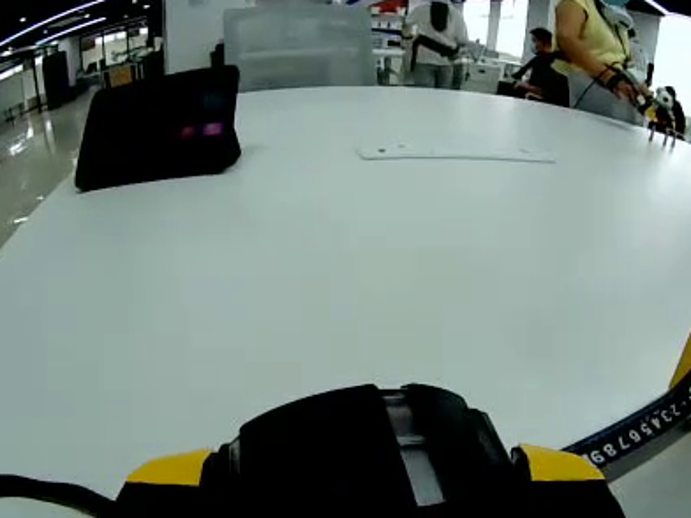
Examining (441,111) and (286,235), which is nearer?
(286,235)

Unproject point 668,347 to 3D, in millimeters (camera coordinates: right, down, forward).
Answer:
(239, 63, 193)

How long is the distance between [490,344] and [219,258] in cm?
20.3

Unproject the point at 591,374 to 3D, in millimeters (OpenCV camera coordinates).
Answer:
(151, 70, 185)

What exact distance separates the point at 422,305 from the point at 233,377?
126 mm

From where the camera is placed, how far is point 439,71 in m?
2.627

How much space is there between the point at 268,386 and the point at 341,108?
66.4 cm

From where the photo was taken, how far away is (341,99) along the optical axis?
812 mm

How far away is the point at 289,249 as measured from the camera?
0.284 m

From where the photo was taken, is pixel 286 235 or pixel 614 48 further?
pixel 614 48

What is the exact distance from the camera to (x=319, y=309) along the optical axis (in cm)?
23.0

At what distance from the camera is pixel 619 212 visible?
14.71 inches

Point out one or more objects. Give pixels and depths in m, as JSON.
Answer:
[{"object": "tape measure", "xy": [360, 515], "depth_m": 0.060}]

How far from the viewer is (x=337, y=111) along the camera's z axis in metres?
0.693

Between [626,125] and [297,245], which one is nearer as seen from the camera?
[297,245]

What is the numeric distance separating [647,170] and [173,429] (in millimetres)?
866

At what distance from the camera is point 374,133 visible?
56.1 cm

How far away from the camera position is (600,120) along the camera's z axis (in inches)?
40.01
